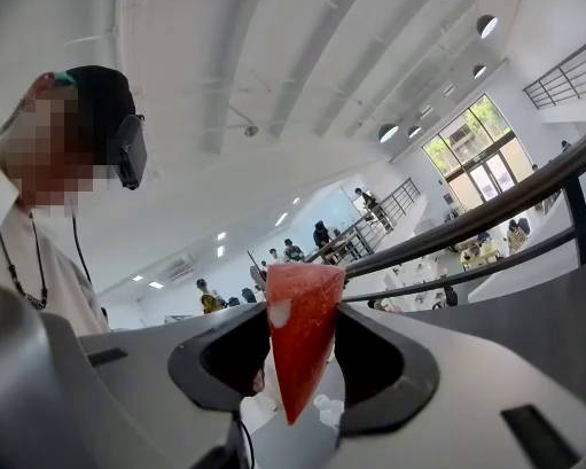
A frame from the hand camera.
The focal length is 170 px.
Depth to the surface at (299, 368), please. Report lengths in cm.
8.7
Please compute the straight-line distance between the surface at (294, 367) and the surface at (288, 367). Report lengths in cm.
0.3
What's the distance from my viewpoint to the surface at (302, 311)? Report lengths in cm.
8.8
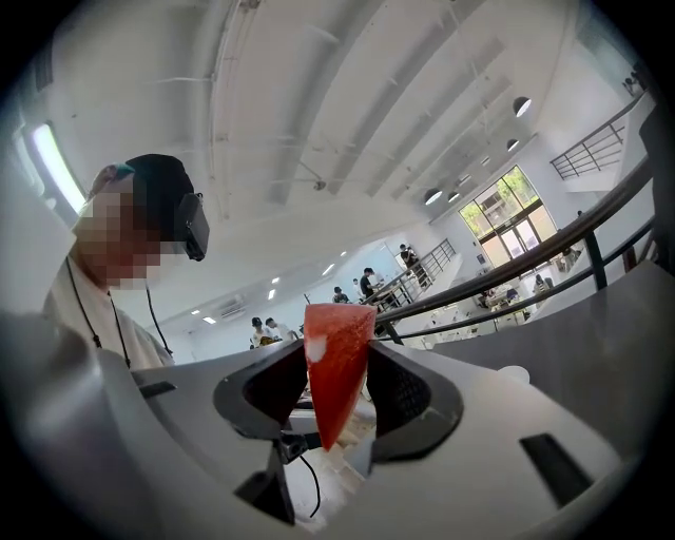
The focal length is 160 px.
Depth to the surface at (361, 361), please. Report lengths in cm.
9.0
Please compute the straight-line distance between the surface at (323, 393) and the surface at (275, 361). Report lengths in cm.
3.6
What's the distance from my viewpoint to the surface at (319, 351)? Report lengths in cm.
8.2
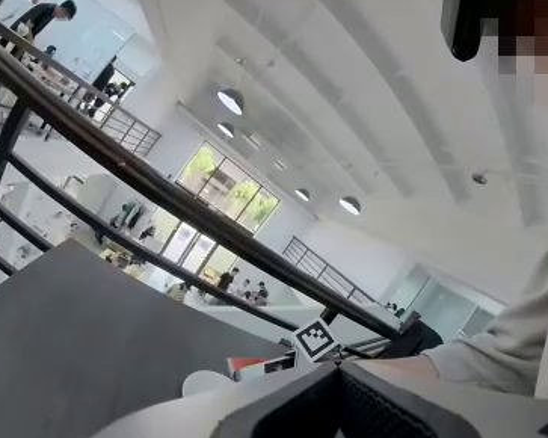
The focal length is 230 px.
Depth to the surface at (298, 352), please. Report lengths in cm.
36.3
Please compute the straight-line distance between the surface at (298, 352) and the surface at (299, 342). Report lengths in cm.
1.9
What's the distance from my viewpoint to the surface at (299, 342)? Report lengths in cm.
37.2
